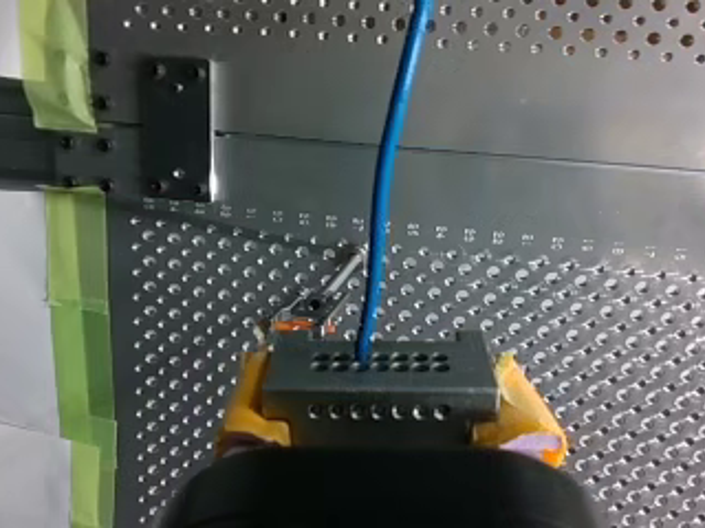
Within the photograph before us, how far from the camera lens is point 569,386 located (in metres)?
0.48

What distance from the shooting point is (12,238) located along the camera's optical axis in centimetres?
53.3

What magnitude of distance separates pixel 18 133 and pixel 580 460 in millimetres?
492

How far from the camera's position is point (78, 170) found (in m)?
0.51

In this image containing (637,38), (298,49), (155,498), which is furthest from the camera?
(155,498)

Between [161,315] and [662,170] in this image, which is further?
[161,315]

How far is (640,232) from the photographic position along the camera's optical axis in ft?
1.45

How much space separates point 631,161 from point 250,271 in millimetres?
279

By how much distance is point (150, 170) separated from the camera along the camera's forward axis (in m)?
0.49

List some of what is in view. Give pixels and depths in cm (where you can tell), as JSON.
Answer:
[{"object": "connector", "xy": [382, 368]}, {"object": "orange-tipped clip", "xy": [309, 306], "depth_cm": 36.3}]

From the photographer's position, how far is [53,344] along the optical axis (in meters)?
0.55

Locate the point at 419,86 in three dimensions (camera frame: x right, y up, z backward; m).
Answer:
(0.045, 0.119, -0.448)

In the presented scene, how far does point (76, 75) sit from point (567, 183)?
35.4 cm

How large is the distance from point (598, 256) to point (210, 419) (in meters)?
0.32

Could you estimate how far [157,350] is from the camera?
1.745 ft

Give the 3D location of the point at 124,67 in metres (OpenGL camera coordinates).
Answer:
(-0.162, 0.140, -0.482)

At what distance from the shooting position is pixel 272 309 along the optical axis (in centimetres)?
50.6

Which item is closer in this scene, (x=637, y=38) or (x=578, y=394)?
(x=637, y=38)
